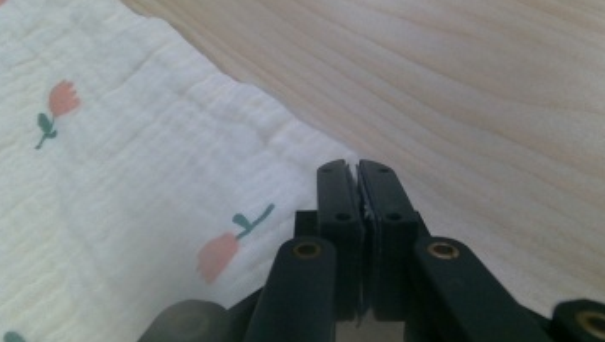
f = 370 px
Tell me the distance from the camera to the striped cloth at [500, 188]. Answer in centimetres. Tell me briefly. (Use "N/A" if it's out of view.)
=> N/A
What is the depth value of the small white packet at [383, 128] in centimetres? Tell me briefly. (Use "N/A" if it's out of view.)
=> N/A
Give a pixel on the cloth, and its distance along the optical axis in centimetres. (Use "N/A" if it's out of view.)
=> [114, 176], 13.1 centimetres
